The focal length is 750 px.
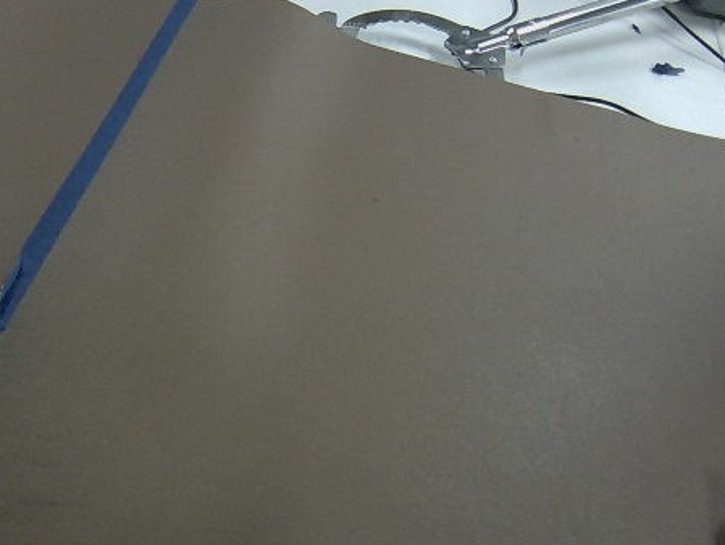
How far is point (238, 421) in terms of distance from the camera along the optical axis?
249 millimetres

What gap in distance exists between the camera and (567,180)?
37.0 centimetres

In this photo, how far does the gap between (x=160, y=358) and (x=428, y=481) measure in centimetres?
10.1

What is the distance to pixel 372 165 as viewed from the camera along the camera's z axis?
346mm

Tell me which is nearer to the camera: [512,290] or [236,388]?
[236,388]

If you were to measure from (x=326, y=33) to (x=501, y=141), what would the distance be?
0.363 feet

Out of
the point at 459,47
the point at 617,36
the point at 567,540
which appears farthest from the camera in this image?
the point at 617,36

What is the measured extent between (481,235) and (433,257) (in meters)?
0.029

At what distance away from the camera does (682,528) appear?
0.867 ft

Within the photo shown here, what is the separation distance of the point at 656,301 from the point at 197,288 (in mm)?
194

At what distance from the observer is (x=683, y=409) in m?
0.296

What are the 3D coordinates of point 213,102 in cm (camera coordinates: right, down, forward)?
(-6.9, -7.9, 35.0)

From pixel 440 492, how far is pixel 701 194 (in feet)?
0.743

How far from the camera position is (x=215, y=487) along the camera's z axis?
0.233 m

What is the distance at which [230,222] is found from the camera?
30.5 cm

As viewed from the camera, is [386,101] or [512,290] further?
[386,101]

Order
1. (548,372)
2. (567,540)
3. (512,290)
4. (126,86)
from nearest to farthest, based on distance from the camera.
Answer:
(567,540), (548,372), (512,290), (126,86)

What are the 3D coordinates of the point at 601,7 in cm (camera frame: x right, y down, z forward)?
(19.2, -21.4, 63.1)

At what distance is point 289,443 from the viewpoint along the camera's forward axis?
248 millimetres

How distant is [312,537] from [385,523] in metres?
0.024

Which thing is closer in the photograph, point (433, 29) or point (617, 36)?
point (433, 29)

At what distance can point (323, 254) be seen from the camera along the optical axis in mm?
305

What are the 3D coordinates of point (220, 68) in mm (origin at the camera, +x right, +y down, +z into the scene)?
(-70, -100, 367)
